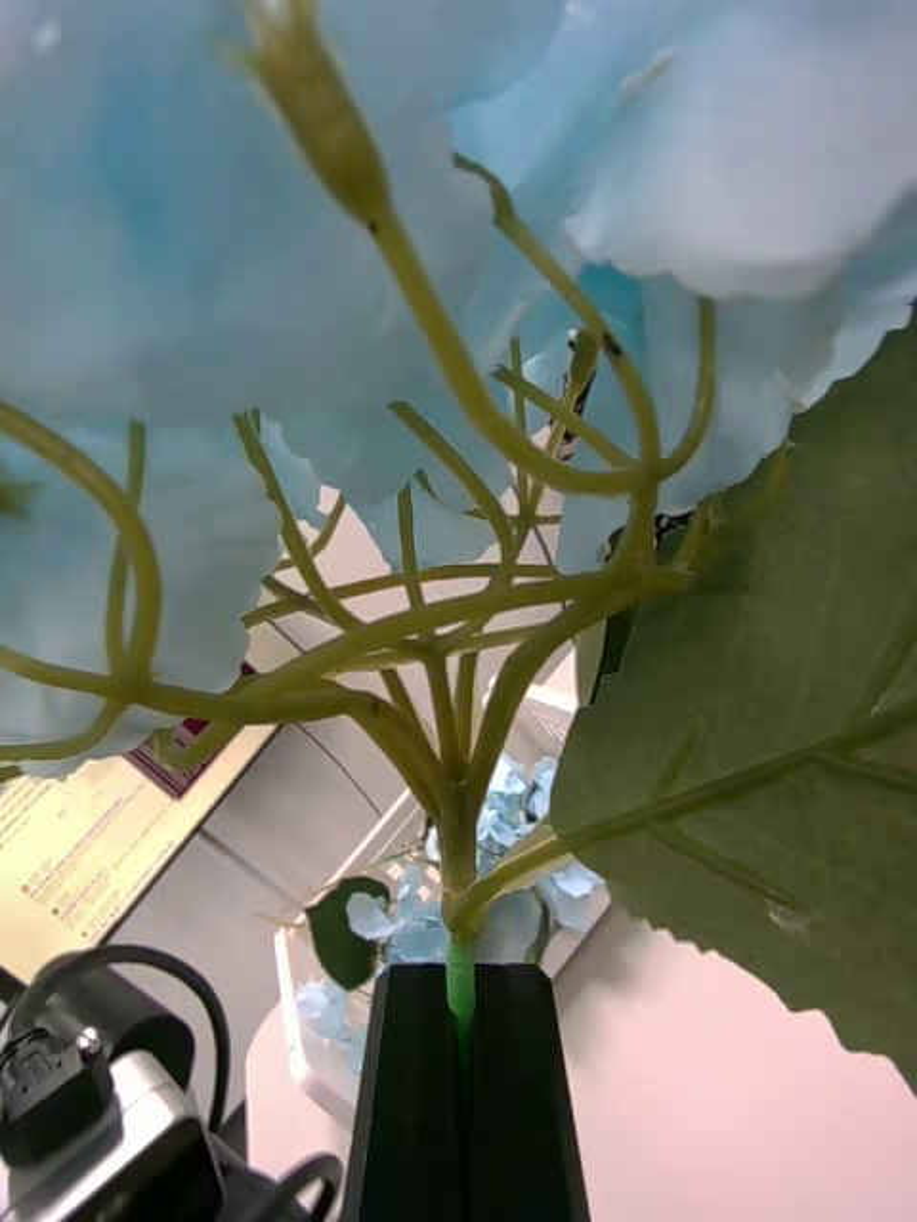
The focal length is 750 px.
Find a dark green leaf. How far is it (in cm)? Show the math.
Pixel: (352, 961)
Edges: (331, 977), (353, 878)
Size in the image = √((353 - 331)² + (977 - 878)²) = 101 px
Actual size ≈ 8.1 cm
Depth = focal length × actual size / size in the image = 750 × 8.1 / 101 = 60.1 cm
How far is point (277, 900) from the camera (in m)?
2.248
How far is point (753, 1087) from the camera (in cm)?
41.7
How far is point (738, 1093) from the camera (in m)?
0.421
